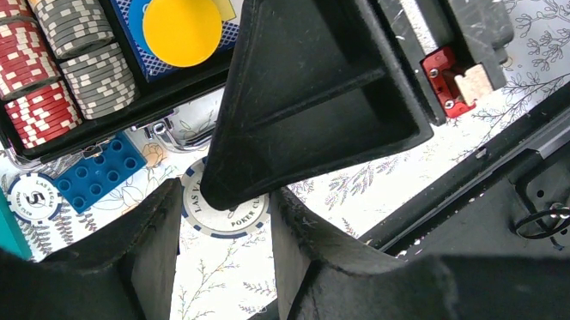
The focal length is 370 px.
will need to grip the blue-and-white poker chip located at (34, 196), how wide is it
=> 3.7 cm
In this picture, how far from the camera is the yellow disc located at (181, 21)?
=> 23.2 cm
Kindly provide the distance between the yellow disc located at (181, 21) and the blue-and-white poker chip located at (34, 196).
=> 17.1 cm
